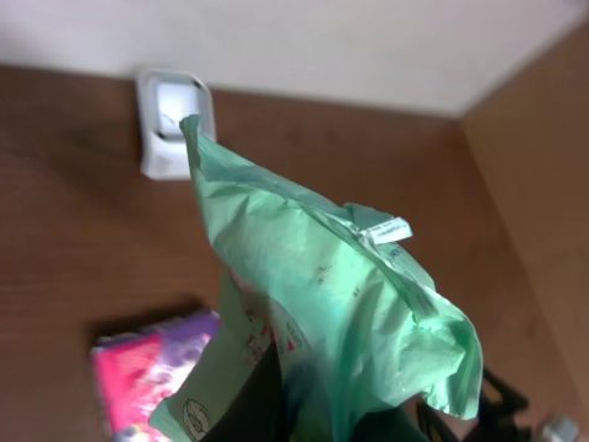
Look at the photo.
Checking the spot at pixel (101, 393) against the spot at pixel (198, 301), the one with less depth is the spot at pixel (101, 393).
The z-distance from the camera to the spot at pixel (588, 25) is 77.3 cm.
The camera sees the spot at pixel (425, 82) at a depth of 84.0 cm.
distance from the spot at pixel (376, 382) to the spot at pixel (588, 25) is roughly 100.4 cm
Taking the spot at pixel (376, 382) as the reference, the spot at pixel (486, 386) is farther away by 40.2 cm.
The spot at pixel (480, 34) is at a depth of 72.5 cm.
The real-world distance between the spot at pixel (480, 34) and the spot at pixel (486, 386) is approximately 61.4 cm.
